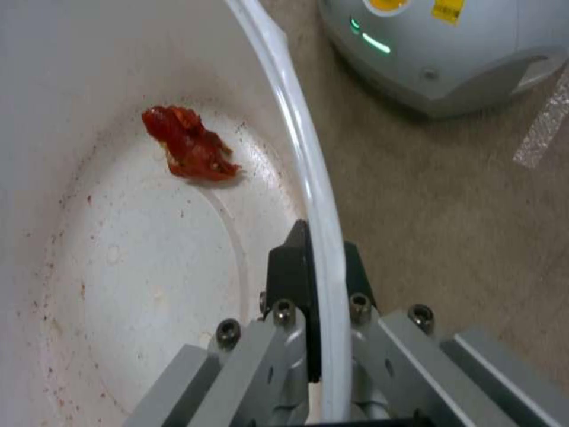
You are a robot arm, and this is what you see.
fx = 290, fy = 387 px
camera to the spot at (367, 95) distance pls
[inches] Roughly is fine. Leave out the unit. 27
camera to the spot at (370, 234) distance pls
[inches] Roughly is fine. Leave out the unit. 26
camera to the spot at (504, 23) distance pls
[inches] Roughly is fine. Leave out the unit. 17
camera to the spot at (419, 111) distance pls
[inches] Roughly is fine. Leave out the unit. 24
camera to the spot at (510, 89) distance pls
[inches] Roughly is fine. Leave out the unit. 21
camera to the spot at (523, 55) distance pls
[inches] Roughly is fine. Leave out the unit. 17
